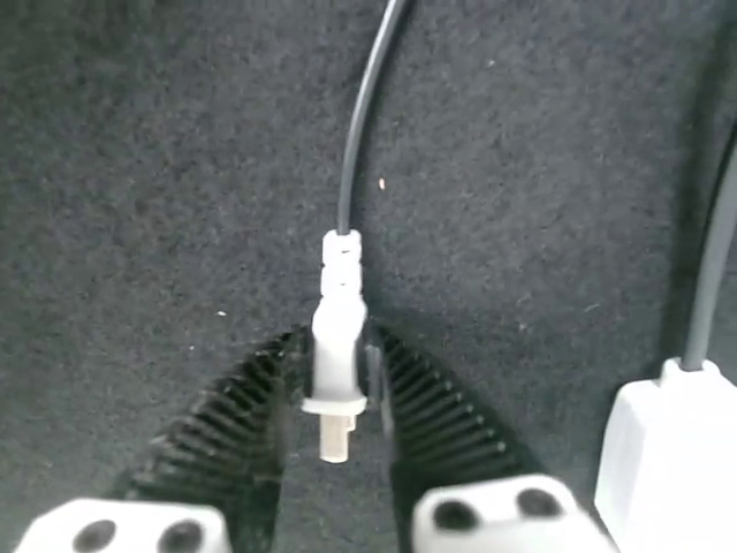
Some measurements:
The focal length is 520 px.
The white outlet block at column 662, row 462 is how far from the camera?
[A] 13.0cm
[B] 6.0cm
[A] 13.0cm
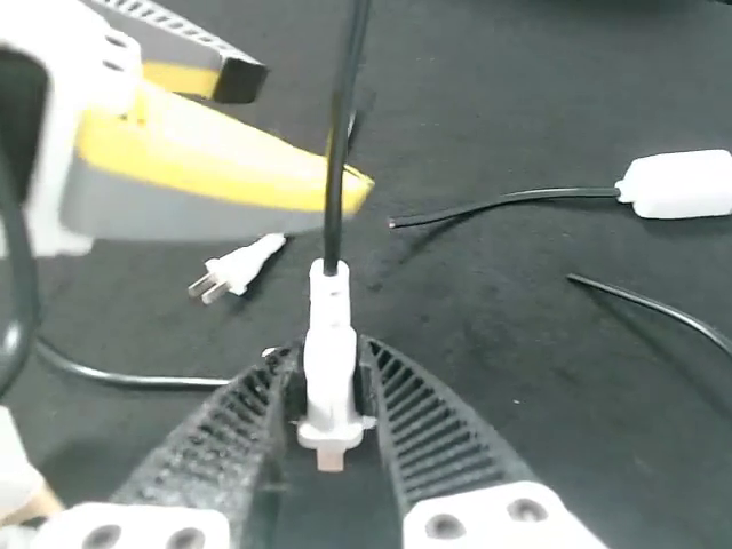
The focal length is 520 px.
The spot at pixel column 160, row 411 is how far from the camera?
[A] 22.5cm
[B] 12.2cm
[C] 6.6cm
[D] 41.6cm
[A] 22.5cm
